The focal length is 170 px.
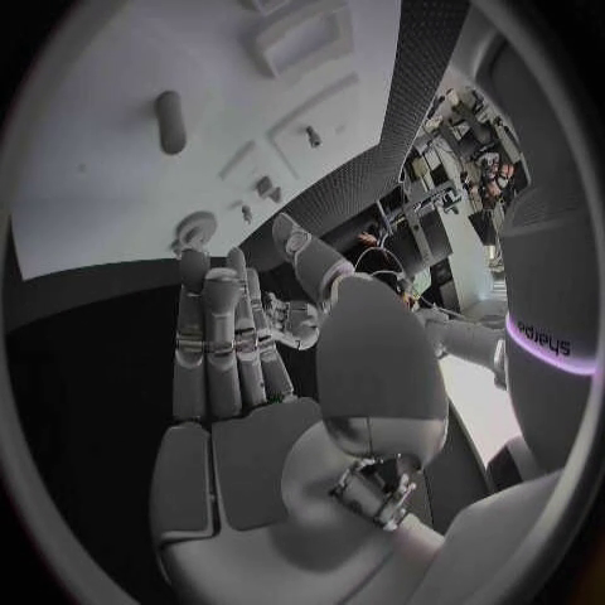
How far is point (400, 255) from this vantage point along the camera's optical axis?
1152 mm

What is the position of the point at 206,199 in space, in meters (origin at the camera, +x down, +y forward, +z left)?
(-0.106, 0.186, 0.120)

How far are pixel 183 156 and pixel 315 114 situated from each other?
143mm

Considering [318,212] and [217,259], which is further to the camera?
[318,212]

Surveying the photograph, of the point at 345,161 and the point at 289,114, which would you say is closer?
the point at 289,114

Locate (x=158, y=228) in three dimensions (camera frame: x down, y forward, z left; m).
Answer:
(-0.076, 0.168, 0.183)

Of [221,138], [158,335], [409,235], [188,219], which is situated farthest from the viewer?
[409,235]

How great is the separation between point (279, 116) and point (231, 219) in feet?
0.548

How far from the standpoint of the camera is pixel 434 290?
297.1 centimetres

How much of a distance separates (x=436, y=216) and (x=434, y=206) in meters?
0.160

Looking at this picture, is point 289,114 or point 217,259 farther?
point 217,259

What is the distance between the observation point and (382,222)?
1.139 meters

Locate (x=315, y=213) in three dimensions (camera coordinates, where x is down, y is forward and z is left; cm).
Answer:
(-20.0, 45.4, -5.1)

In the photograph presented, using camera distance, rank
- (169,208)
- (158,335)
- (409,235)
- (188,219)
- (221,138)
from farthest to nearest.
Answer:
1. (409,235)
2. (158,335)
3. (188,219)
4. (169,208)
5. (221,138)

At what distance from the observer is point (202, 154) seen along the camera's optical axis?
12.7cm

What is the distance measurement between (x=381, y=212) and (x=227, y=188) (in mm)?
1186

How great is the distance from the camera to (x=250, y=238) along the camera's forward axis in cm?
38.7

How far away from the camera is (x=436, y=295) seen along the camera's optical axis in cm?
295.2

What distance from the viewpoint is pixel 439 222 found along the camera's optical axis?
3.391ft

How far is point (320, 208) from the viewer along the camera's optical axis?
438 millimetres

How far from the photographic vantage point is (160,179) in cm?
11.8

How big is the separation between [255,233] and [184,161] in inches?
10.05

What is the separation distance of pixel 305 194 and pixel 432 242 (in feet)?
4.195
